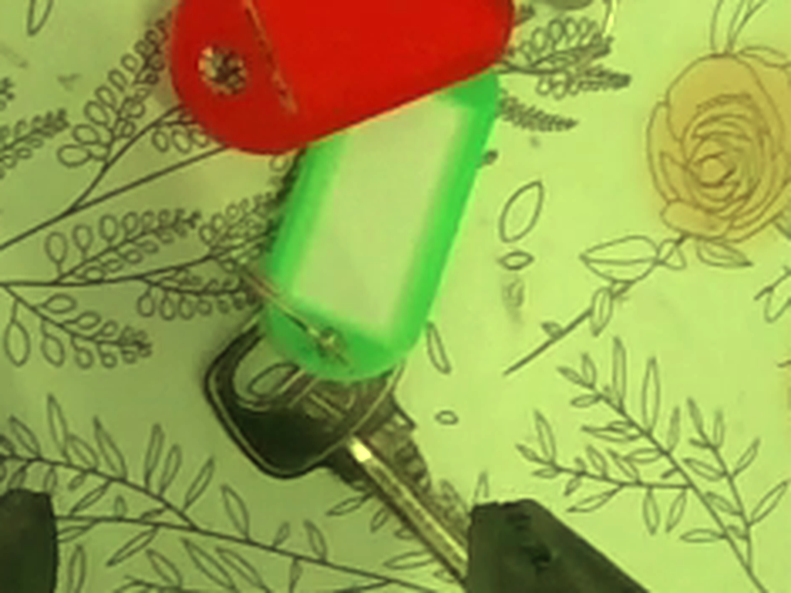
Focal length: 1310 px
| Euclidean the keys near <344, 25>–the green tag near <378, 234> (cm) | 2.5 |
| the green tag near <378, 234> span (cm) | 3.4 |
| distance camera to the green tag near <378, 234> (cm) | 16.0 |
